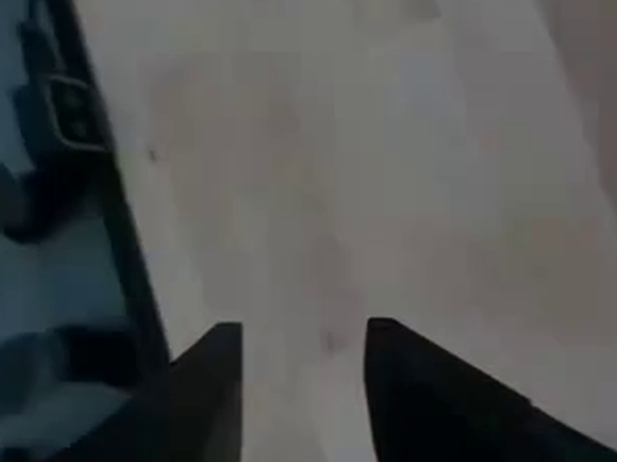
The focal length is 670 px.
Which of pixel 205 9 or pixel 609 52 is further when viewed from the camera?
pixel 205 9

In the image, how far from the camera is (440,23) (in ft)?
1.016

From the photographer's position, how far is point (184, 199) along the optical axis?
35.6 centimetres

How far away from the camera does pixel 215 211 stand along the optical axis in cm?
35.2

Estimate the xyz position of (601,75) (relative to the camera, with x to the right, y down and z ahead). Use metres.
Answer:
(0.121, -0.065, 0.293)

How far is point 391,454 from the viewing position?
0.305 ft

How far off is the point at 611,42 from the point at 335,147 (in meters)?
0.125

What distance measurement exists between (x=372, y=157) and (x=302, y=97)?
4.6cm

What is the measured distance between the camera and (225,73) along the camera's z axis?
0.342 metres

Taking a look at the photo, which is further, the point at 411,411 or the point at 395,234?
the point at 395,234

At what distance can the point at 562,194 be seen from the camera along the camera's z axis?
30.2cm

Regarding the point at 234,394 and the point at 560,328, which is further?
the point at 560,328

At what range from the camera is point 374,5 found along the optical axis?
31.7 centimetres

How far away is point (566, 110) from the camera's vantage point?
0.298 metres

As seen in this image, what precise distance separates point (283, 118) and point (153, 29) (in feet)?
0.289

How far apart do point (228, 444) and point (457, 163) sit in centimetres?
25.4

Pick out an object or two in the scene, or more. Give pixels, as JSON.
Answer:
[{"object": "black frame rail", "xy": [120, 229]}]

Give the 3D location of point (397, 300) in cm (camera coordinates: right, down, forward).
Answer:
(4.1, 3.3, 32.8)
